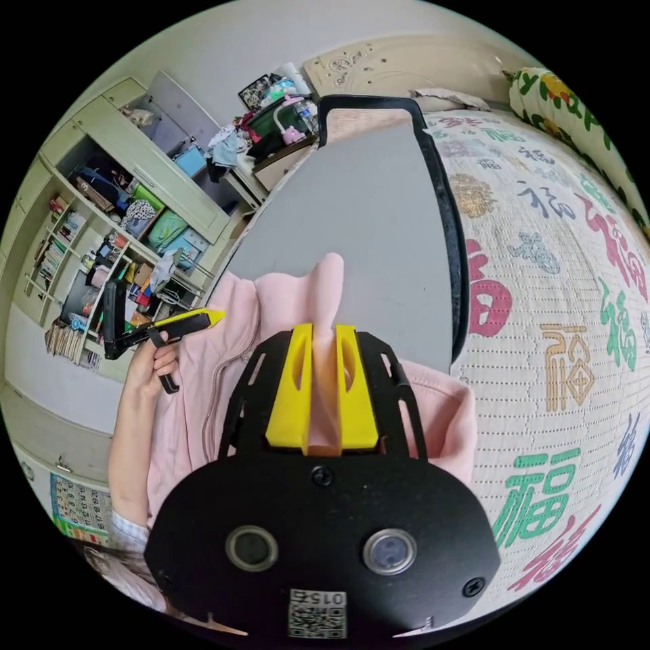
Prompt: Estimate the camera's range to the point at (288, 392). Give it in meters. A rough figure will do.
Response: Approx. 0.07 meters.

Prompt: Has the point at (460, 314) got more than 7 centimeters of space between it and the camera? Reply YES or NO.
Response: YES.

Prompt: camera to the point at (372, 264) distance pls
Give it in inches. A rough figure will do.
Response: Approx. 9 inches.

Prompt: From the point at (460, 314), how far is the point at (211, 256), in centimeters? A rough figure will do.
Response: Approx. 226 centimeters.

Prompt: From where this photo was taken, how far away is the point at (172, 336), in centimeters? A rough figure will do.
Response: Approx. 23 centimeters.

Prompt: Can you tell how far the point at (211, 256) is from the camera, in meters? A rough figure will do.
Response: Approx. 1.78 meters.

